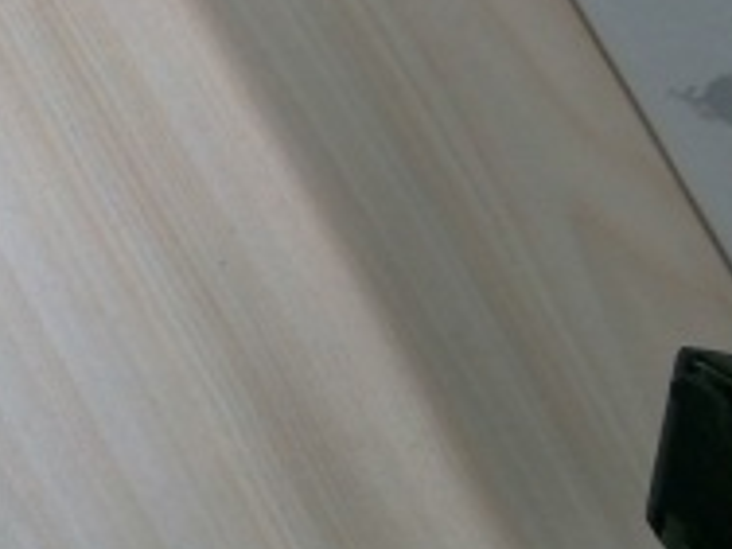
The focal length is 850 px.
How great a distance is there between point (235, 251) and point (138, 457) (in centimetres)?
5.9

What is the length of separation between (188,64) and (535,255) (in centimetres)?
10.2

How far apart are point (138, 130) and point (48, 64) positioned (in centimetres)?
3.1

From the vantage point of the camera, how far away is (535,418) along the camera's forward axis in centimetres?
22.4

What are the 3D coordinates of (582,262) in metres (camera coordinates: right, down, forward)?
(0.053, -0.003, 0.231)

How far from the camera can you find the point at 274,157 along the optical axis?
222 mm

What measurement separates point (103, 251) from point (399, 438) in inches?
3.52

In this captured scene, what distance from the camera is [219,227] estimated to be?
218mm

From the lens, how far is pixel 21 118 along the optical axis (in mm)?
214

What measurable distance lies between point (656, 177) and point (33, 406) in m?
0.169

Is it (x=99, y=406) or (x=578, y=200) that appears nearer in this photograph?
(x=99, y=406)

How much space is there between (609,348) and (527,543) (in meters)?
0.053

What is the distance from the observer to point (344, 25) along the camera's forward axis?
0.230 m

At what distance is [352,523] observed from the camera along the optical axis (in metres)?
0.213

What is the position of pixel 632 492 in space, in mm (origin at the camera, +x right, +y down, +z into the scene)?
(64, 54, 225)

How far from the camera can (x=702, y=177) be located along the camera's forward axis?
0.225m

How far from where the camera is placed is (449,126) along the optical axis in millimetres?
230

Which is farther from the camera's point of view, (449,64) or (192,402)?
(449,64)

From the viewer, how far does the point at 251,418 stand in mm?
213

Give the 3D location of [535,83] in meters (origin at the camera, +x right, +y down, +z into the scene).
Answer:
(0.042, -0.049, 0.235)
